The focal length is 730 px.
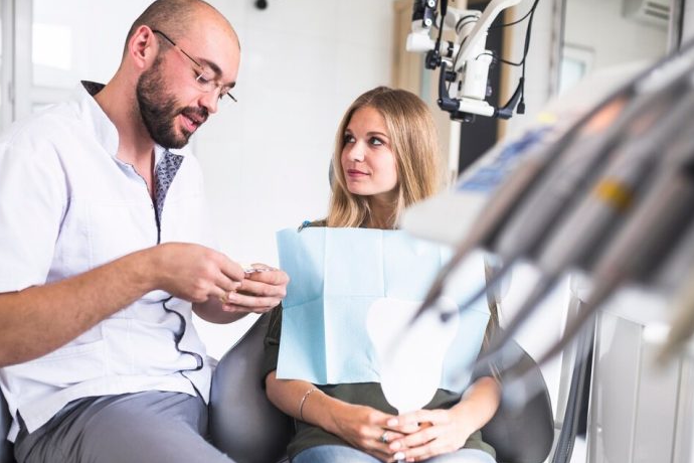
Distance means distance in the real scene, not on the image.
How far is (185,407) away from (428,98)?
3.04 meters

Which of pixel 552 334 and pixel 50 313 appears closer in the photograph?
pixel 50 313

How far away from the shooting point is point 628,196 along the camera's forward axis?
346mm

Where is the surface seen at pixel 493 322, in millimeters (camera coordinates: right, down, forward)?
(313, 195, 1560)

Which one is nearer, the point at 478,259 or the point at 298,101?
the point at 478,259

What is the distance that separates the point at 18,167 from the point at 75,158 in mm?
118

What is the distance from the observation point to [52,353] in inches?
51.1

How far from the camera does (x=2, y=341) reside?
1143mm

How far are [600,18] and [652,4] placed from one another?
9.7 inches

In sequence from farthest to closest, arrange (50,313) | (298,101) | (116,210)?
(298,101) > (116,210) > (50,313)

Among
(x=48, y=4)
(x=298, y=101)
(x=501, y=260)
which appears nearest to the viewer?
(x=501, y=260)

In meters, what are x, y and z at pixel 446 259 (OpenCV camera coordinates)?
(0.21, 0.06, 1.55)

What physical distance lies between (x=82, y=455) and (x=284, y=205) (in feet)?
9.49

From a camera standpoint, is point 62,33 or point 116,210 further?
point 62,33

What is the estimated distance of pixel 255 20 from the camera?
150 inches

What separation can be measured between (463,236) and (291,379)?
1050 millimetres

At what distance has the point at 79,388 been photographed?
1.29 m

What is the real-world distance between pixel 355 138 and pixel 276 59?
7.50 feet

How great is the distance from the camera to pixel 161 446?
3.81ft

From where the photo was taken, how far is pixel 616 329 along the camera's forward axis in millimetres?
1132

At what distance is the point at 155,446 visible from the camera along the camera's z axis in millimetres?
1160

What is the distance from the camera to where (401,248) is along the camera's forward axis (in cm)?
154

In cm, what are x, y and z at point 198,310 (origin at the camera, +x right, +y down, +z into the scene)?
(-33, 18, 162)
